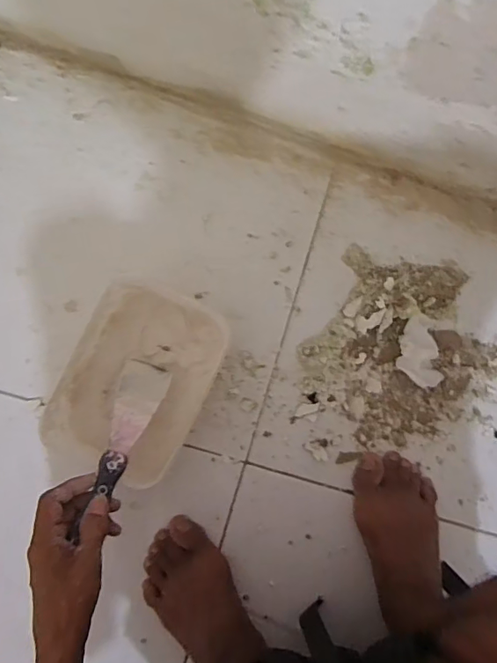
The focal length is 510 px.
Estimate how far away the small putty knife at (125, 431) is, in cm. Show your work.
Opposite edges: (151, 362), (73, 543)
Real size across the line of sight ≈ 19.9 cm
Size in the image = √((151 - 73)² + (543 - 362)²) = 197 px
Distance from the camera = focal length × real size / size in the image = 510 × 19.9 / 197 = 51.5 cm
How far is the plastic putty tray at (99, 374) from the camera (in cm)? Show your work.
Opposite edges: (176, 294), (89, 465)
Real size across the line of sight ≈ 20.7 cm
Size in the image = √((176 - 89)² + (465 - 294)²) = 192 px
Distance from the camera = focal length × real size / size in the image = 510 × 20.7 / 192 = 55.0 cm
